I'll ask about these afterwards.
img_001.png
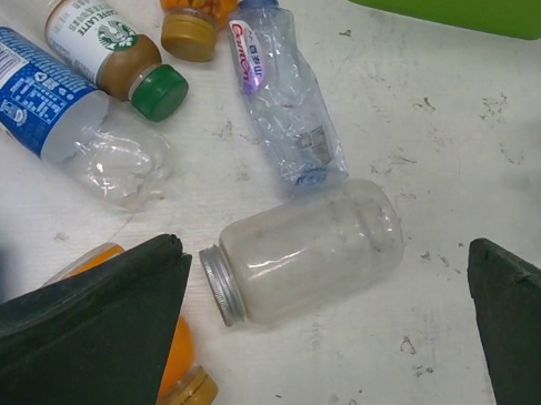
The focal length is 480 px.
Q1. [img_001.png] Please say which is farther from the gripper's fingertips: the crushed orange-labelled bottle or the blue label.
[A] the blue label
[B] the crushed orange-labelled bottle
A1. A

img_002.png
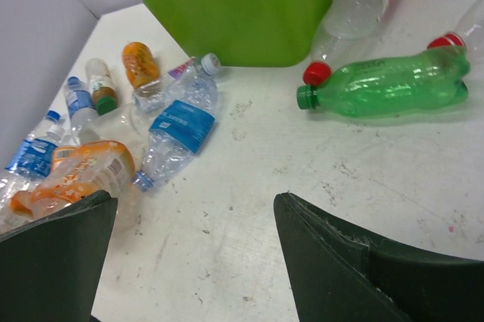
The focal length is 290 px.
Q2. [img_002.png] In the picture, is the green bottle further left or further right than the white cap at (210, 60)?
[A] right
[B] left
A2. A

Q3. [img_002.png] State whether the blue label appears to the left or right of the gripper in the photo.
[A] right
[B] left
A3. B

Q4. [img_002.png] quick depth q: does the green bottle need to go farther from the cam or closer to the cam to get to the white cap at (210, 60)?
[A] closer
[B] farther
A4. B

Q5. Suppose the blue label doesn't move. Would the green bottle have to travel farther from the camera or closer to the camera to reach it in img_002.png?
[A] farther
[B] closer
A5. A

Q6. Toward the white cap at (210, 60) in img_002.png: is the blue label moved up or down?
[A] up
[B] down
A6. A

